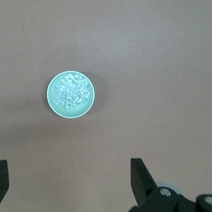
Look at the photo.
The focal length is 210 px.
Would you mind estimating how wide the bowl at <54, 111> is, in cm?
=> 13.8 cm
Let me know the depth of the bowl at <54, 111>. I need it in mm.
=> 594 mm
